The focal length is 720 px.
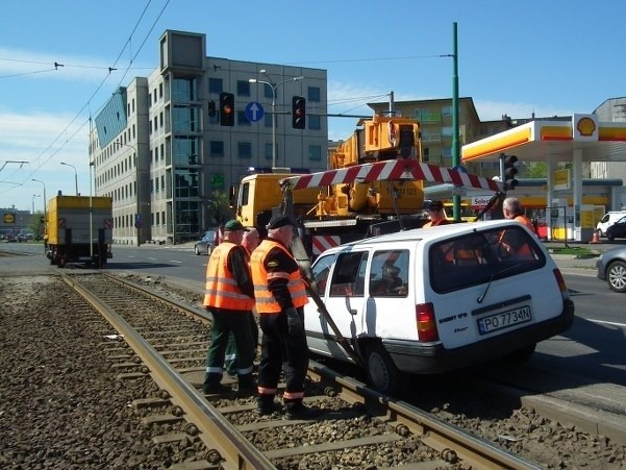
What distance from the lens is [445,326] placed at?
19.4 ft

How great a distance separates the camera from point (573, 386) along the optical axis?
6.21m

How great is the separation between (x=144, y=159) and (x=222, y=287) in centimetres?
7309

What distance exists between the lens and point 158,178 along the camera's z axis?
239 feet

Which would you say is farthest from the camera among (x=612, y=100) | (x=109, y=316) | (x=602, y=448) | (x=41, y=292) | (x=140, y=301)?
(x=612, y=100)

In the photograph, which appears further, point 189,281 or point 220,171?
point 220,171

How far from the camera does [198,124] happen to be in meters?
68.0

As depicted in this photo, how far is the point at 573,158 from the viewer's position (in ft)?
112

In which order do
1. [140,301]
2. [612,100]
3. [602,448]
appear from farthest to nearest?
[612,100], [140,301], [602,448]

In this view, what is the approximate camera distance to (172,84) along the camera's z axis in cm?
6558

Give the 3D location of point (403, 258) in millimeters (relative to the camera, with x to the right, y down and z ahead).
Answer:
(800, 211, 6287)

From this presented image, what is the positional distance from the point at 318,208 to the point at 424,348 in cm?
931

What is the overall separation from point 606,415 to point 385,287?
7.01 feet

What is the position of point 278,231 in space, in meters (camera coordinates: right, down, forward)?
(-0.29, -0.03, 6.13)

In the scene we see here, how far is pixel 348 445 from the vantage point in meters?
5.19

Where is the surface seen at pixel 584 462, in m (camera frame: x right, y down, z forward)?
(1.78, 1.49, 4.61)

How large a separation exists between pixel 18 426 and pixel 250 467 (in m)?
2.57

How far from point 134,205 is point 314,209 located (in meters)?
67.3

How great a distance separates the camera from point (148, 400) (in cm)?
670

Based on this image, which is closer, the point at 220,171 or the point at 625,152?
the point at 625,152

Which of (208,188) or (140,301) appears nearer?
(140,301)

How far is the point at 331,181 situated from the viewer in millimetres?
9149

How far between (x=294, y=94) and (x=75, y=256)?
1605 inches
